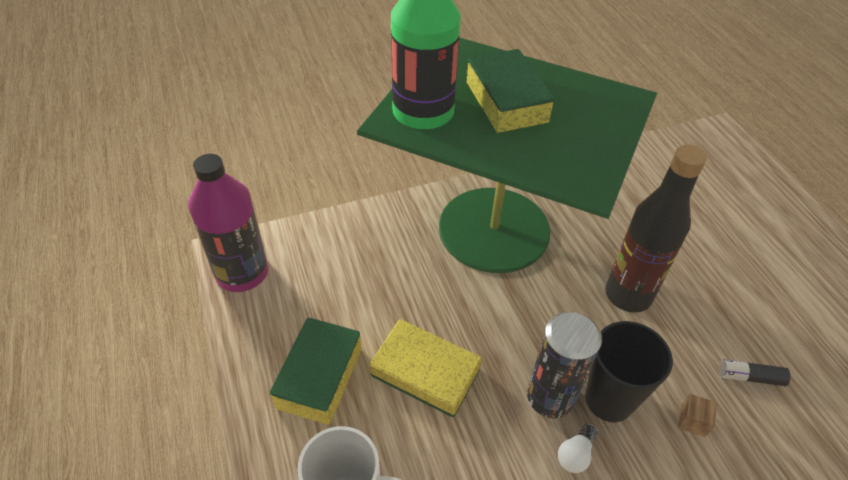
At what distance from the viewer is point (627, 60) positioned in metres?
2.291

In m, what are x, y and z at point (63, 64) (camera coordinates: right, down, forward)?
(-1.225, -0.596, 2.203)

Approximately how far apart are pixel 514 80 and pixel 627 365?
33.2cm

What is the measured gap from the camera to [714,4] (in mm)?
2552

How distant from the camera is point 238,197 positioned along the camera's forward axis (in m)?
0.709

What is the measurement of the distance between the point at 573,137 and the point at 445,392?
30.4cm

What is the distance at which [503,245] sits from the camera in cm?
84.7

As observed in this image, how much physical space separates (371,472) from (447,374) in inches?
5.41

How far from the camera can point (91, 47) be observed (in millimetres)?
2271

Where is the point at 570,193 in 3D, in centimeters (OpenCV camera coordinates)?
(14.4, -4.6, 63.9)

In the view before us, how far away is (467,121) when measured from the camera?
70.7 centimetres

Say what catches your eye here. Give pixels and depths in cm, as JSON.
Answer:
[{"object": "can", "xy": [563, 363], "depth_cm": 61.1}, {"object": "battery", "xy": [754, 372], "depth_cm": 72.0}]

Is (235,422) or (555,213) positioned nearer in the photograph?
(235,422)

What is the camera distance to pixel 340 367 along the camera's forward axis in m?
0.693

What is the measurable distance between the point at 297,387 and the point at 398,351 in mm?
116

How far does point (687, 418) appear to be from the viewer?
0.677m

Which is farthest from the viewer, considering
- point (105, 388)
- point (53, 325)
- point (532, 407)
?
point (53, 325)
